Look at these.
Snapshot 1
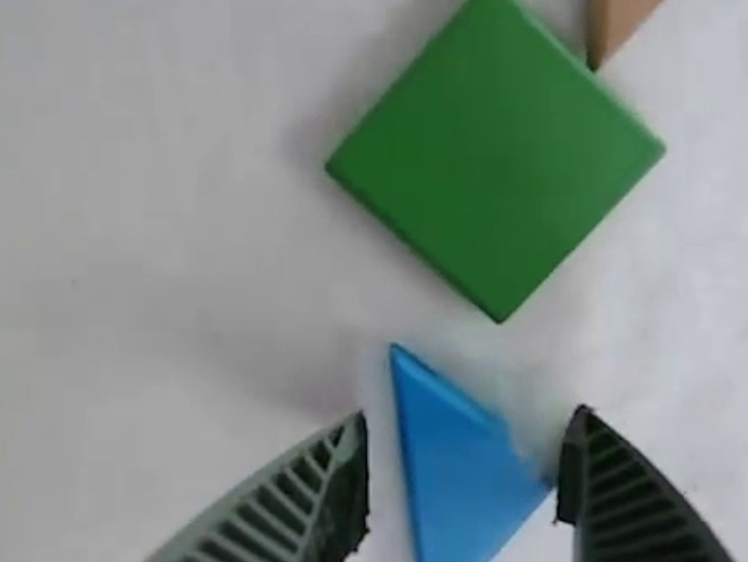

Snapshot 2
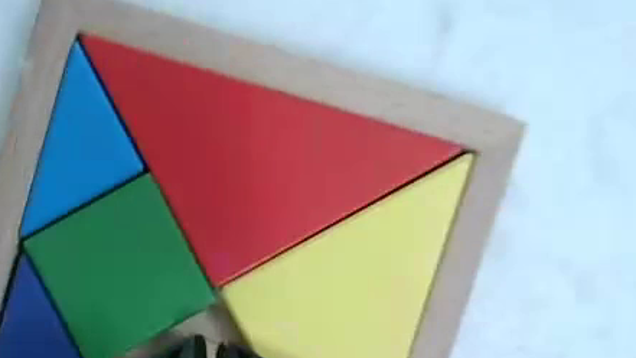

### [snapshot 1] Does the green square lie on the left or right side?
right

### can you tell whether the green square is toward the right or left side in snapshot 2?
left

